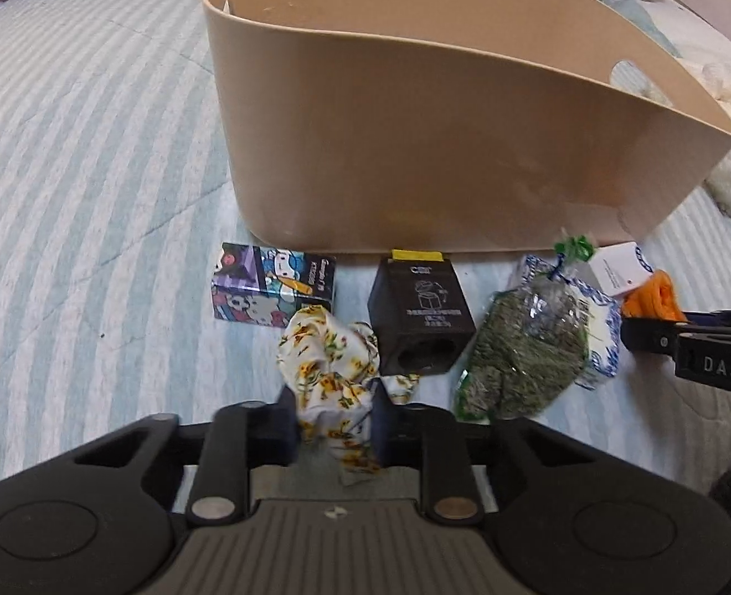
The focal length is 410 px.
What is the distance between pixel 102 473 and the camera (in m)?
0.059

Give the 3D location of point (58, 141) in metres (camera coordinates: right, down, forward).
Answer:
(-0.209, -0.107, 0.211)

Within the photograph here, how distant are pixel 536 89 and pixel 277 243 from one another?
0.125 metres

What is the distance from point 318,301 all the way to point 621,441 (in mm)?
170

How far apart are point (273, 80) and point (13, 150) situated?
0.816 feet

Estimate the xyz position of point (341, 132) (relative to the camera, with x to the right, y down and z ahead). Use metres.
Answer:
(-0.007, -0.052, 0.124)

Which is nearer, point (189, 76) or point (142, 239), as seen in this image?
point (142, 239)

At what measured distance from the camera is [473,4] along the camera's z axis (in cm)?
25.1

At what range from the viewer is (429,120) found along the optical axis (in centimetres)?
12.3

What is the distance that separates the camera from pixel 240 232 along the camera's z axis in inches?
7.82

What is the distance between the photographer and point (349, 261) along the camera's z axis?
7.86 inches

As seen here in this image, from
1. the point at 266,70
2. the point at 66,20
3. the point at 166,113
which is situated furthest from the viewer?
the point at 66,20

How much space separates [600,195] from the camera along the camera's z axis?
0.570ft

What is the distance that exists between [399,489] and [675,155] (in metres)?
0.201

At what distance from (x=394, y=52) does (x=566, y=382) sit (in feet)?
0.465

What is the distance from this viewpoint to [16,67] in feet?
0.817

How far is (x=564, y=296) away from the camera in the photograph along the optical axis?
0.544 ft

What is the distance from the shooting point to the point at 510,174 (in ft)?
0.497

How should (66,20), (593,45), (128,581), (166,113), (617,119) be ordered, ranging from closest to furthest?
1. (128,581)
2. (617,119)
3. (166,113)
4. (593,45)
5. (66,20)

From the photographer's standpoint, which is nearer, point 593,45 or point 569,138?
point 569,138

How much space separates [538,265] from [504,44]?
219 mm

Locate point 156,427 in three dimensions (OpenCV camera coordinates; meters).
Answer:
(-0.047, 0.030, 0.082)

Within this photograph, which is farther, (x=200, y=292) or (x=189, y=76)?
(x=189, y=76)
